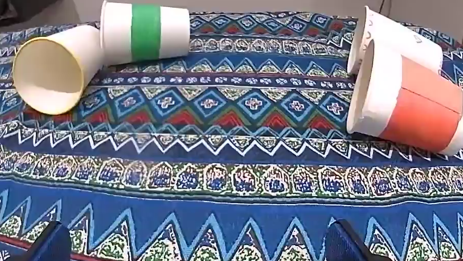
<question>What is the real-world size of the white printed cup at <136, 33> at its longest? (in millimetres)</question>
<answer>90 millimetres</answer>
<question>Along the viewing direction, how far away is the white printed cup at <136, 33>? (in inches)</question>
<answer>11.8 inches</answer>
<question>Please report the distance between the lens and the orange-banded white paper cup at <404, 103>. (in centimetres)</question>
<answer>17.2 centimetres</answer>
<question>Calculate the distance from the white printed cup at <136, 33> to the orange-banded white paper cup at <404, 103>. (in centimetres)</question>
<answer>24.5 centimetres</answer>
